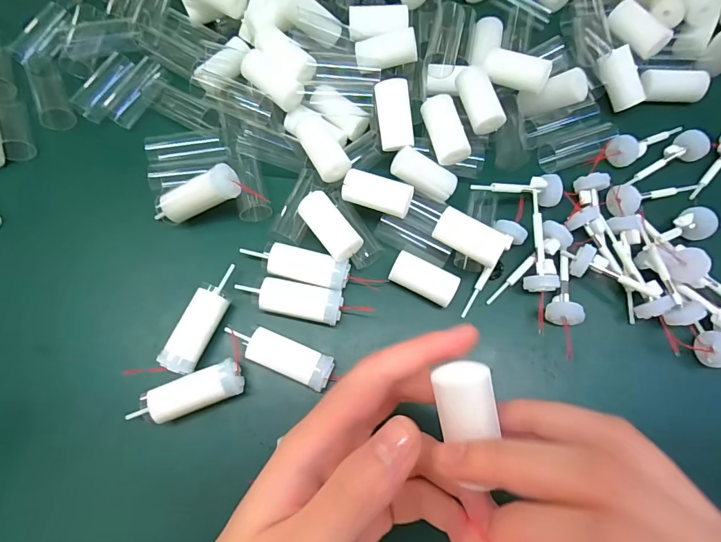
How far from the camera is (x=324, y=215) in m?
0.243

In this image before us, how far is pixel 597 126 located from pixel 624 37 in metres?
0.067

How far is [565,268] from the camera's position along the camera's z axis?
261 millimetres

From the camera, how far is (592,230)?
0.263 m

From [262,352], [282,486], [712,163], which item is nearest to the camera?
[282,486]

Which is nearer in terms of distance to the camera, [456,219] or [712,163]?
[456,219]

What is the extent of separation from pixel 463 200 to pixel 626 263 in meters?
0.109

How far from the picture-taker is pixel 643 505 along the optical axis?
4.26 inches

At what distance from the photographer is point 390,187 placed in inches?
9.69

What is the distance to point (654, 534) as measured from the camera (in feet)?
0.334

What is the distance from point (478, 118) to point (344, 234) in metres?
0.115

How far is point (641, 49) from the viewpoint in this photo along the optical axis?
284mm

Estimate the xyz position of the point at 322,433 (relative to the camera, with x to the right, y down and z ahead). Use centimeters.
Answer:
(-1.4, 6.0, 15.1)

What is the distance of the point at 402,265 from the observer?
25.1cm

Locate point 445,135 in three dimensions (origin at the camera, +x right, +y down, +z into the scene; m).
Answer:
(0.054, -0.086, 0.259)

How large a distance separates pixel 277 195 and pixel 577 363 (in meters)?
0.220

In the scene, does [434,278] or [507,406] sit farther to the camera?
[434,278]

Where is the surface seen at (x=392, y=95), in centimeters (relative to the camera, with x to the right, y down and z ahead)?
(2.0, -11.1, 25.9)

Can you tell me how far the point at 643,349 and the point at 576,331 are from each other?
0.140ft

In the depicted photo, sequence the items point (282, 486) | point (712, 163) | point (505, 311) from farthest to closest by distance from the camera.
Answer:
point (712, 163) → point (505, 311) → point (282, 486)

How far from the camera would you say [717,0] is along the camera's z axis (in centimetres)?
29.3

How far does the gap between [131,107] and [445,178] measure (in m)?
0.228
